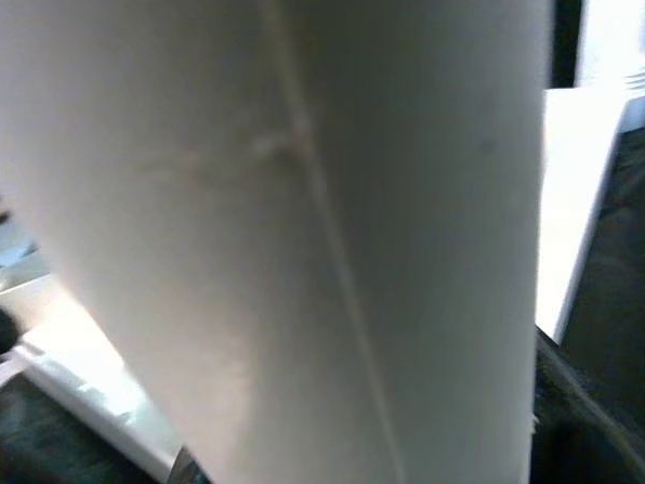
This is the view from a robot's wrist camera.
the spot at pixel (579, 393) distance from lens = 6.2 centimetres.
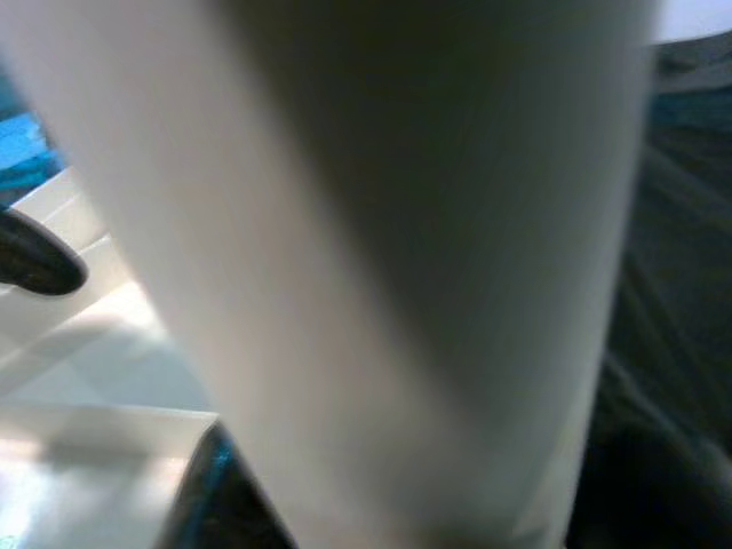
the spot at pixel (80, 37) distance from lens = 6.8 centimetres.
